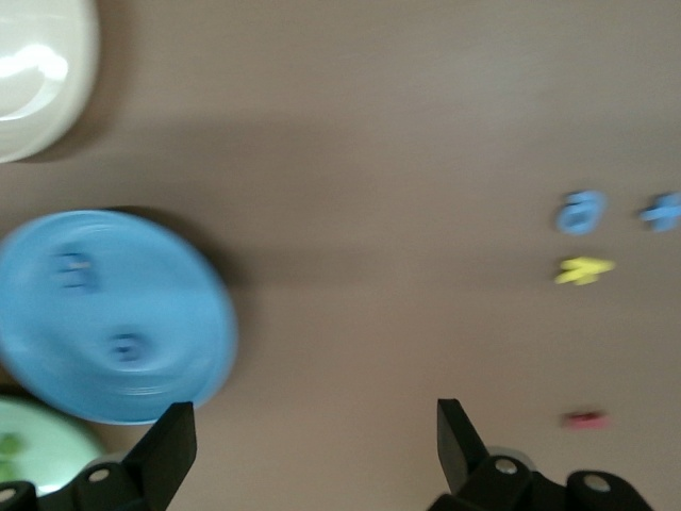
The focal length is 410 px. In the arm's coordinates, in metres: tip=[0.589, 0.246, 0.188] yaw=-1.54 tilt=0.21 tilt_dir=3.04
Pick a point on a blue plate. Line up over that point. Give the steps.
Blue plate: pixel (119, 319)
Going straight down, the gripper lands at: (333, 256)
Error right in the picture: about -0.186 m
Error up in the picture: about -0.053 m
Picture right, in the arm's axes = (cos(yaw), sin(yaw)) = (cos(-1.54), sin(-1.54)) = (0.031, -1.000)
Picture up, in the arm's axes = (-sin(yaw), cos(yaw)) = (1.000, 0.031)
Move = error right * picture right + error up * picture up = -0.186 * (0.031, -1.000) + (-0.053) * (1.000, 0.031) = (-0.059, 0.184) m
Target = tip + move = (0.589, 0.246) + (-0.059, 0.184) = (0.530, 0.430) m
Distance to move = sqrt((-0.059)^2 + 0.184^2) = 0.193 m
Already lined up (within 0.02 m)? 0.193 >= 0.02, so no
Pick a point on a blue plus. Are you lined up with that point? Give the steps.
Blue plus: pixel (663, 215)
Going straight down, the gripper lands at: (333, 256)
Error right in the picture: about 0.267 m
Error up in the picture: about 0.032 m
Picture right, in the arm's axes = (cos(yaw), sin(yaw)) = (cos(-1.54), sin(-1.54)) = (0.031, -1.000)
Picture up, in the arm's axes = (-sin(yaw), cos(yaw)) = (1.000, 0.031)
Move = error right * picture right + error up * picture up = 0.267 * (0.031, -1.000) + 0.032 * (1.000, 0.031) = (0.040, -0.266) m
Target = tip + move = (0.589, 0.246) + (0.040, -0.266) = (0.629, -0.020) m
Distance to move = sqrt(0.040^2 + (-0.266)^2) = 0.269 m
Lined up (within 0.02 m)? 0.269 >= 0.02, so no
